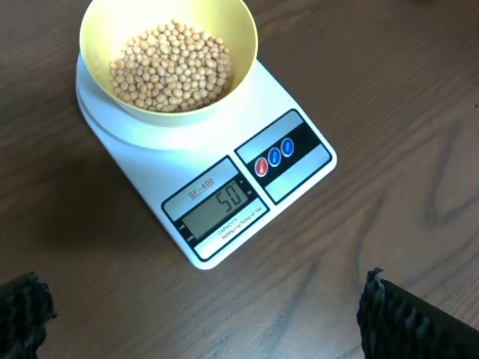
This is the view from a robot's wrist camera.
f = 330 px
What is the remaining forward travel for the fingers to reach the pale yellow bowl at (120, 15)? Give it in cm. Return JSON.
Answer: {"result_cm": 20.3}
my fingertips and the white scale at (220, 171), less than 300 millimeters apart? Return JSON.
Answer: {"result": true}
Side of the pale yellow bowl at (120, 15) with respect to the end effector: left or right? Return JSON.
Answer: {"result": "left"}
